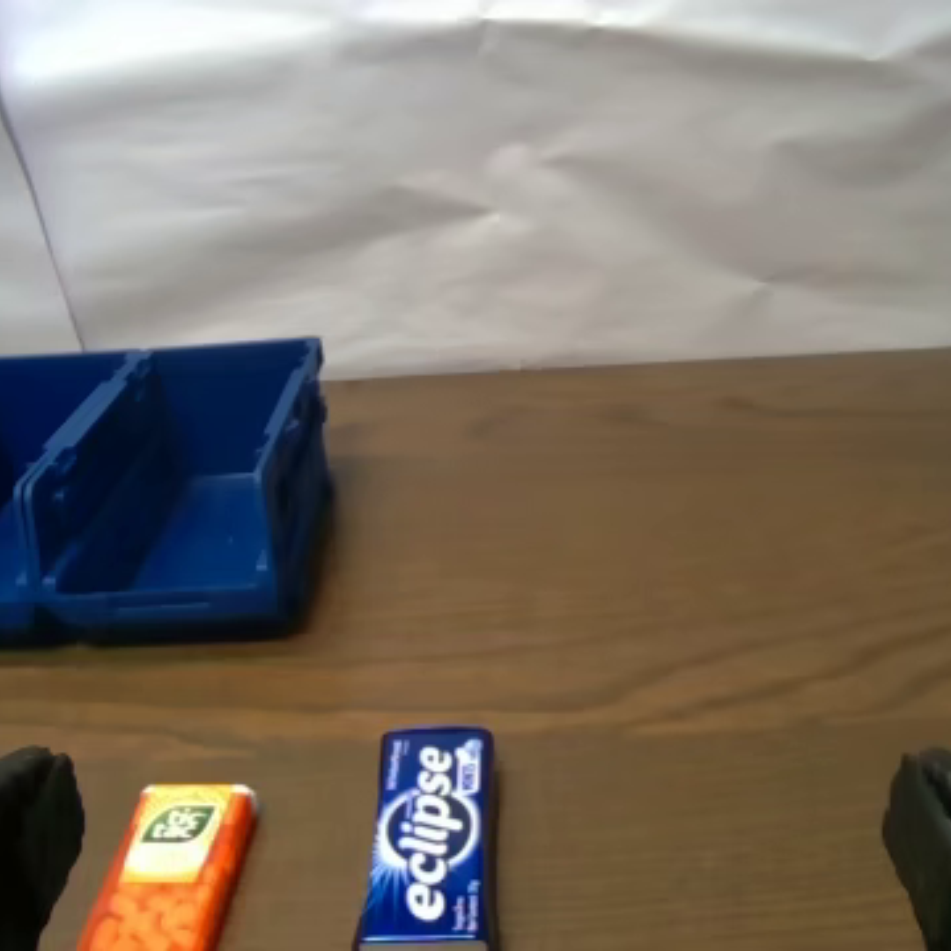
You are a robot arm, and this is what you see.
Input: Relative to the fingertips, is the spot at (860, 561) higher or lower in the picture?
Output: Higher.
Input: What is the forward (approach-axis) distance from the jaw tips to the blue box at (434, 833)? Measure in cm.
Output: 10.9 centimeters.
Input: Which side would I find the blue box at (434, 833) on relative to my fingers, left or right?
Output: Left.
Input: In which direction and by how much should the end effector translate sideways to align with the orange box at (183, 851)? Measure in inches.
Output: 3.9 inches to the left.
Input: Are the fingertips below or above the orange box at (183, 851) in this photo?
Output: Above.
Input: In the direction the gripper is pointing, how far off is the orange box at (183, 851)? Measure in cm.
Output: 10.7 centimeters.
